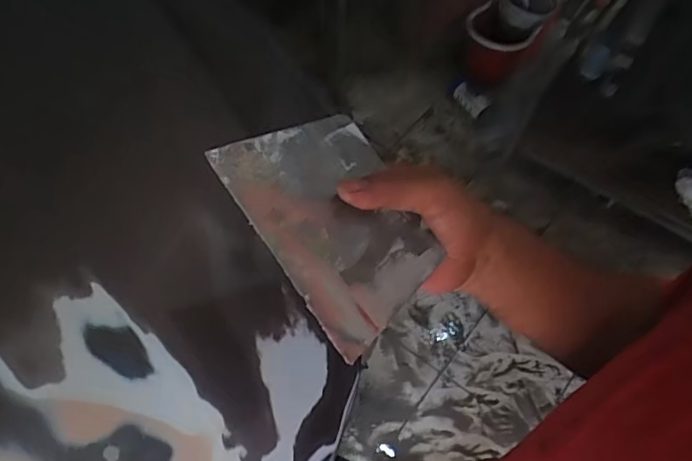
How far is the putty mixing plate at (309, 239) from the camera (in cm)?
33.3
